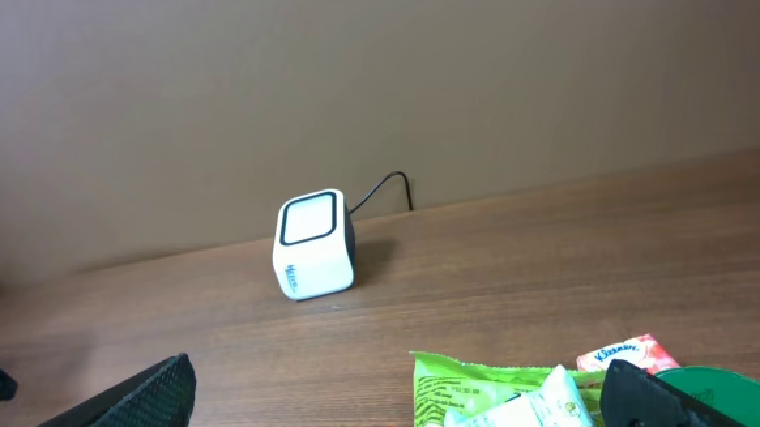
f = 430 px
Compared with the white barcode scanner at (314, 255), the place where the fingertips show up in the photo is lower.
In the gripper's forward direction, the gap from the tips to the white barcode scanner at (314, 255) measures 350 mm.
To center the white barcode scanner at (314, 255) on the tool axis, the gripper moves 98 mm to the left and 162 mm down.
